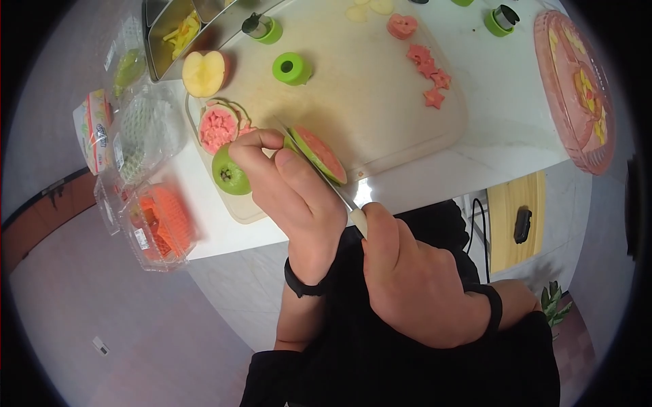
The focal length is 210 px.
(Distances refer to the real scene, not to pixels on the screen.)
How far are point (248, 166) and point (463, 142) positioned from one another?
0.686ft

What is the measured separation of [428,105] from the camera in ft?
0.55

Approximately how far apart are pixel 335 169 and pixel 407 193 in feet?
0.28

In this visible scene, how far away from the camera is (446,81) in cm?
15.1

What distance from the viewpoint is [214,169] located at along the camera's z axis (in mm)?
230

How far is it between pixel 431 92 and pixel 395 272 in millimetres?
169

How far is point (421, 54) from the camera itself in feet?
0.46

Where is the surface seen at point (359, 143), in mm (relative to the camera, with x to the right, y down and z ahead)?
(39, -66, 205)

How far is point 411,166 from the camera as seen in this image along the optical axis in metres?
0.20

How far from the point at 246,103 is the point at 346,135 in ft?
0.41

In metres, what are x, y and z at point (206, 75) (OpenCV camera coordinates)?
(-0.133, -0.153, 0.178)

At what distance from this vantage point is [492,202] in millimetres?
440

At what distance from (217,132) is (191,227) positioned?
0.21m

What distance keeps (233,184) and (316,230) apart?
121 mm

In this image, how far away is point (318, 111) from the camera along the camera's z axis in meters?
0.20

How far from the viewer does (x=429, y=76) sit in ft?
0.50

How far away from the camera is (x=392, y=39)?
149mm

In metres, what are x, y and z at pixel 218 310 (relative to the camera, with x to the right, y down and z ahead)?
(-1.272, 1.256, 2.113)
